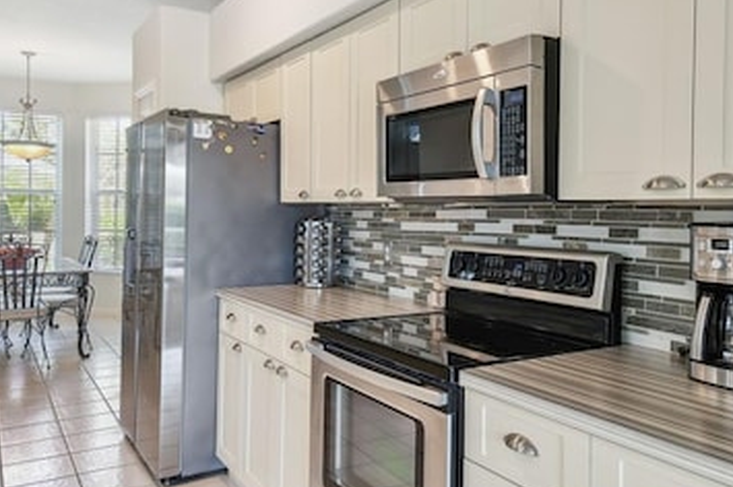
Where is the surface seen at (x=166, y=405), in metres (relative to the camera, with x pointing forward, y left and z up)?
(3.09, 0.94, -0.75)

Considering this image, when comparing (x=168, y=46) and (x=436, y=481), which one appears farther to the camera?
(x=168, y=46)

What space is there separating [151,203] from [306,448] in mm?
1470

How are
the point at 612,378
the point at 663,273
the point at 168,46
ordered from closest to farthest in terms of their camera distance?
1. the point at 612,378
2. the point at 663,273
3. the point at 168,46

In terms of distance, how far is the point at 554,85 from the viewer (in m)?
1.69

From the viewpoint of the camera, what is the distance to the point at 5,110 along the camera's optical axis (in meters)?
6.83

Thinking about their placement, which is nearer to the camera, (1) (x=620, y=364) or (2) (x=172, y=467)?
(1) (x=620, y=364)

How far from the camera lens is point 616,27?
1.53 metres

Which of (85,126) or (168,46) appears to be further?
(85,126)

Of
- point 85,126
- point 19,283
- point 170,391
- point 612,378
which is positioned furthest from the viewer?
point 85,126

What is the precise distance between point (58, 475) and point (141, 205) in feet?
4.43

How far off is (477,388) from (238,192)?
1925 mm

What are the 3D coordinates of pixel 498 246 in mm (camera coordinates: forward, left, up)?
(2304, -475, -7)

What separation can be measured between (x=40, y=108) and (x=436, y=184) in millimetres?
6343

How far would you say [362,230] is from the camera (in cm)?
319

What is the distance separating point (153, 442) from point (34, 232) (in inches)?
189

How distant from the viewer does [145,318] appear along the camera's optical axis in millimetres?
3291

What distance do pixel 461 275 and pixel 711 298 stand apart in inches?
39.3

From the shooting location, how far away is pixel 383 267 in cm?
303

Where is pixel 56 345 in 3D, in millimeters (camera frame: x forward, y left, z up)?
(6056, 2851, -927)

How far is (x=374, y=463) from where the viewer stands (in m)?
1.94

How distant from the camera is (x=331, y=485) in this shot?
2.11 m

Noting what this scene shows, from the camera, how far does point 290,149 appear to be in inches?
123
